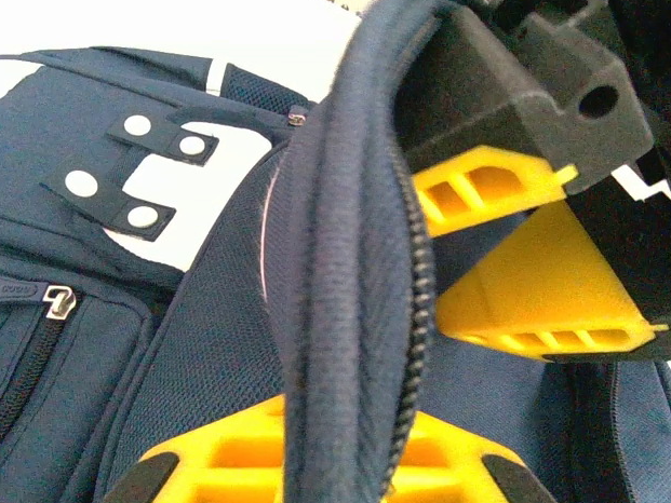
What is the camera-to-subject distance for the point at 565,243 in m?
0.138

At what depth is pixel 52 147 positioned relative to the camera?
220mm

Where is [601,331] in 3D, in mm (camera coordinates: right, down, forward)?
(77, 23, 124)

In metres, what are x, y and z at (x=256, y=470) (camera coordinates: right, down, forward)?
(-0.011, 0.031, 0.060)

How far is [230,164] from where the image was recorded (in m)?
0.244

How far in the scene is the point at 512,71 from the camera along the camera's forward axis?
2.94 inches

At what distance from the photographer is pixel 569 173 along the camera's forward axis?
8.0 centimetres

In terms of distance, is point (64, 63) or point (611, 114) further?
point (64, 63)

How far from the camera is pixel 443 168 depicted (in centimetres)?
8.6

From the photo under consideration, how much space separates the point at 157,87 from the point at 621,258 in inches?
10.25

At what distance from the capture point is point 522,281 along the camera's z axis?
139 mm

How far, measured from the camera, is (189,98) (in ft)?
0.866

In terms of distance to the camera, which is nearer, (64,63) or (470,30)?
(470,30)

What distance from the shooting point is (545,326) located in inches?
4.97

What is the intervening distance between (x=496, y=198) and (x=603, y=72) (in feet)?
0.095

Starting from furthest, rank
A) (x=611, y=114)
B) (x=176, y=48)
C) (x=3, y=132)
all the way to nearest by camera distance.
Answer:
(x=176, y=48) → (x=3, y=132) → (x=611, y=114)

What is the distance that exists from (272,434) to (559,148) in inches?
2.78

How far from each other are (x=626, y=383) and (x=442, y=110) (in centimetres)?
14.2

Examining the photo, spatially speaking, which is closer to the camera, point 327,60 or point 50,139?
point 50,139

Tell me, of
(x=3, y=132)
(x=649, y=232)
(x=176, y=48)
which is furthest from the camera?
(x=176, y=48)

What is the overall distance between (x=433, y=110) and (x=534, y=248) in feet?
0.264

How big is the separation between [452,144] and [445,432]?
52 mm

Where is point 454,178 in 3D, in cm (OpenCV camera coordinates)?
(2.4, -1.5, 8.8)
